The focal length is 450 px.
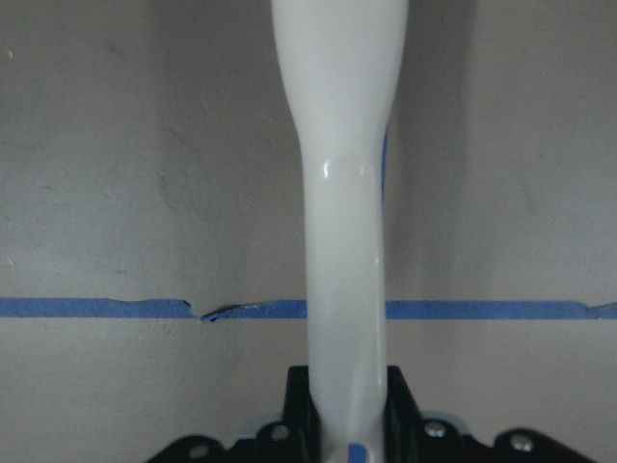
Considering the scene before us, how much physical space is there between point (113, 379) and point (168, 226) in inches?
3.39

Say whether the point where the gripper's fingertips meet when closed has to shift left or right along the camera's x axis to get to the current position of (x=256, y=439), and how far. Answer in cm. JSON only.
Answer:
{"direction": "left", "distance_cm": 2.5}

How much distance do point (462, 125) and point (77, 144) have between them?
164 mm

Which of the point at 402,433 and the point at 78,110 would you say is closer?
the point at 402,433

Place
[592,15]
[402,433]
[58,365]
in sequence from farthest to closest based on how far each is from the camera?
1. [58,365]
2. [592,15]
3. [402,433]

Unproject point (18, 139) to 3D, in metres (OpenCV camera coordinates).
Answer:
(-0.123, -0.040, 0.188)

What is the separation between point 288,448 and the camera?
4.24 inches

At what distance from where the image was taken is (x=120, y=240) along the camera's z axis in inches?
7.95

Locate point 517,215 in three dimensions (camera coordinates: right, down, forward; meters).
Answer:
(0.094, -0.008, 0.203)

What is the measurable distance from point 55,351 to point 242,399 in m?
0.09

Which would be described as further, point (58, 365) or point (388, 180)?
point (58, 365)

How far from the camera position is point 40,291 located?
0.682 ft

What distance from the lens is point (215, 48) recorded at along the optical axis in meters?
0.18

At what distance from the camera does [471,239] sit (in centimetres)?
20.6

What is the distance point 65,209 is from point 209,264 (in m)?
0.07

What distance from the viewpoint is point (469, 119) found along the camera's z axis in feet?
0.62

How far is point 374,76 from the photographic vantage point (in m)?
0.13

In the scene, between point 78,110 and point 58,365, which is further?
point 58,365

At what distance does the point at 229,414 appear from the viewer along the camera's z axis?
9.05 inches

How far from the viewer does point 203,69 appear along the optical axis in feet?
0.60

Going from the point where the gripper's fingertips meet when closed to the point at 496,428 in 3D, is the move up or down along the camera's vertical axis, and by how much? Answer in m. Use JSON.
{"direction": "down", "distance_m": 0.046}

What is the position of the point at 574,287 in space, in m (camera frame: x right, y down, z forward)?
(0.127, 0.026, 0.214)

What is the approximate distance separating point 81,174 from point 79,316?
0.07 metres

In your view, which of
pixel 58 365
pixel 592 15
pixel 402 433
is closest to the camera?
pixel 402 433

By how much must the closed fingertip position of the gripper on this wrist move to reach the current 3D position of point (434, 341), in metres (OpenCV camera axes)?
(0.049, -0.004, 0.060)

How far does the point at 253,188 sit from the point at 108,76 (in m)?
0.07

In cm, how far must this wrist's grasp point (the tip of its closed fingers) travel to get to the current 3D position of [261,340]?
6.8
